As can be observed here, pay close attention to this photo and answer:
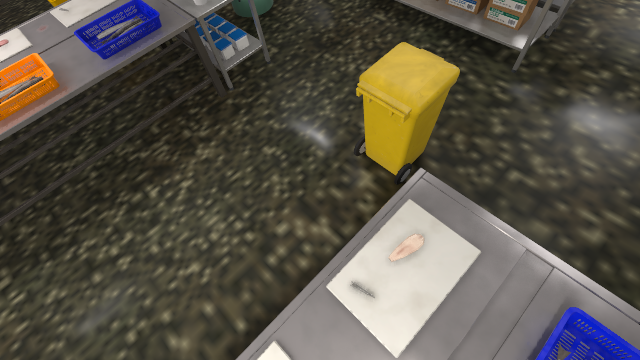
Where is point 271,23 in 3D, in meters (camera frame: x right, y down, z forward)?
(-0.604, -1.948, 3.990)

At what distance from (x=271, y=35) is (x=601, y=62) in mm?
3445

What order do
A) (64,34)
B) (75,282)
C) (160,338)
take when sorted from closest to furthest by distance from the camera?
(160,338) → (75,282) → (64,34)

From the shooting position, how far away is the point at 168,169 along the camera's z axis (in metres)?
2.970

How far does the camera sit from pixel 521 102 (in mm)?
2946

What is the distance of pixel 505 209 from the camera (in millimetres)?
2435

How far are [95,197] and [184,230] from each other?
0.987m

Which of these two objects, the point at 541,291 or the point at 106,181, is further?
the point at 106,181

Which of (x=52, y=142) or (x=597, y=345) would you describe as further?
(x=52, y=142)

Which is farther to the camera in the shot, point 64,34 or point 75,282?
point 64,34

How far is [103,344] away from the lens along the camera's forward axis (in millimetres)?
2232

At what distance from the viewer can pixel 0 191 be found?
3.043 m

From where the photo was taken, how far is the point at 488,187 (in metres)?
2.543

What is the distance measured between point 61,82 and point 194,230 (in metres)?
1.492

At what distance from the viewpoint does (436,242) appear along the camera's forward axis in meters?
1.482

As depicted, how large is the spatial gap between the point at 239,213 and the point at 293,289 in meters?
0.784

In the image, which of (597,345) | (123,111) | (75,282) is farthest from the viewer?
(123,111)

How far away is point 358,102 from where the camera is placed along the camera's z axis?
3.156 meters

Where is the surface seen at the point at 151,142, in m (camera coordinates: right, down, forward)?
(-1.665, -0.370, 3.167)

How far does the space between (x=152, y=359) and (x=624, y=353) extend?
2520 mm

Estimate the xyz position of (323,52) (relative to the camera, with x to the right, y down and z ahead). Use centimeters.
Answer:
(3.9, -143.2, 360.1)

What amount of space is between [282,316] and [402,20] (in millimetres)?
3586

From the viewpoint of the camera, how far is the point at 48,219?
2821 mm
